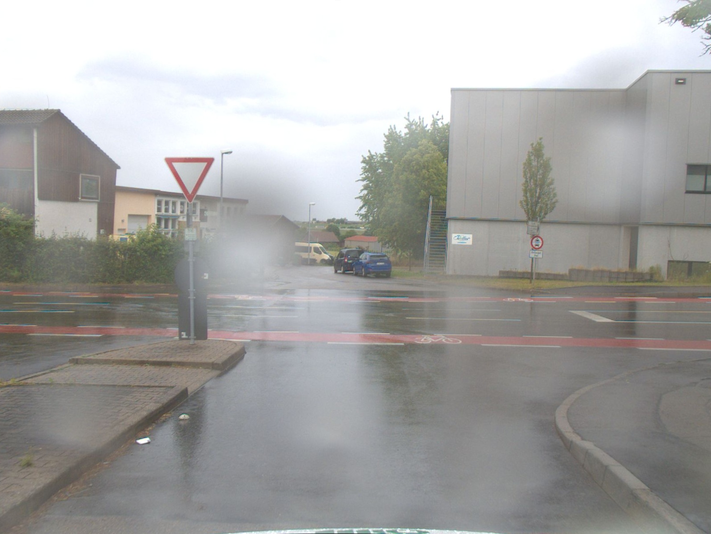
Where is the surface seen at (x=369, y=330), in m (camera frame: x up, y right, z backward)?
(-1.38, 0.31, -16.44)

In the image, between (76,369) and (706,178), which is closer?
(76,369)

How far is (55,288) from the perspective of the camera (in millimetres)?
28914

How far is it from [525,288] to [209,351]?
21.5 m

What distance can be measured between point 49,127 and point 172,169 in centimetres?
2987

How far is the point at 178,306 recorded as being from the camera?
32.8 m

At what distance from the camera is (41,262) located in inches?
1158

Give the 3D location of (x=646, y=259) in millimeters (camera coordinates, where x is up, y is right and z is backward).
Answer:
(355, 15086, -37701)

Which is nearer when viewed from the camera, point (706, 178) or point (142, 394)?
point (142, 394)

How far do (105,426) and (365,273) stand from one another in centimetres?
3931

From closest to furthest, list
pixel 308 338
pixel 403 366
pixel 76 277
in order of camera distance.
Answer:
pixel 403 366 < pixel 308 338 < pixel 76 277

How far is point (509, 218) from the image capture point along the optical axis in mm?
43340

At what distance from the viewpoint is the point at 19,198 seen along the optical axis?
3742 cm

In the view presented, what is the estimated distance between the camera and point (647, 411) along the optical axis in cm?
742

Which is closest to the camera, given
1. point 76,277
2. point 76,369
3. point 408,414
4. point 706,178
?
point 408,414

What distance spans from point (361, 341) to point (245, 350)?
3271 millimetres

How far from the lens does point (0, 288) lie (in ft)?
92.8

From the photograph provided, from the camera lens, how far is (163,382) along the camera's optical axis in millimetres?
9215

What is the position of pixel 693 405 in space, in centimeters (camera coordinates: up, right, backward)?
(-141, 361, -780)

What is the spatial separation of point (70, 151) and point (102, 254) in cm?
1229

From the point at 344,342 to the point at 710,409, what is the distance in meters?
7.89

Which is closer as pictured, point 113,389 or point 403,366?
point 113,389

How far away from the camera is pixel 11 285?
28.6 metres
